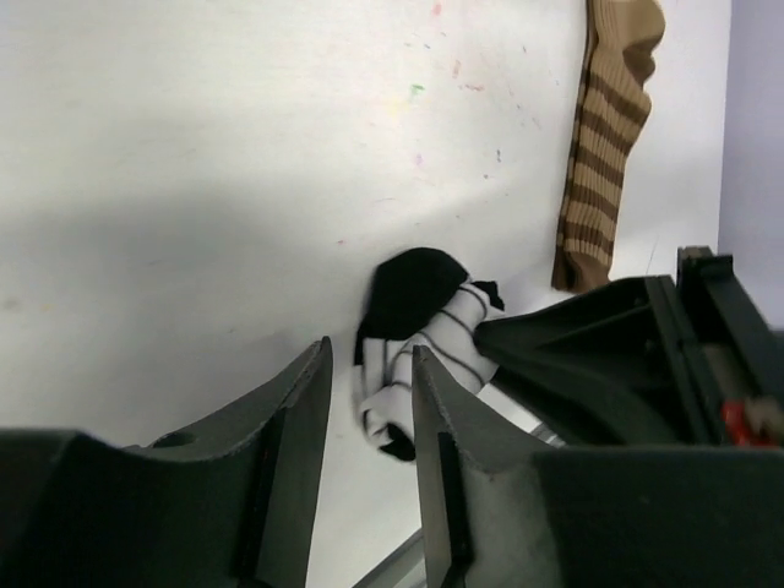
How far left/right must the TCP travel to sit in line with the brown striped sock at x=625, y=27?
Answer: 16 centimetres to the right
Distance from the jaw tips to the brown striped sock at x=625, y=27 along the approach axis?
Answer: Approx. 27 centimetres
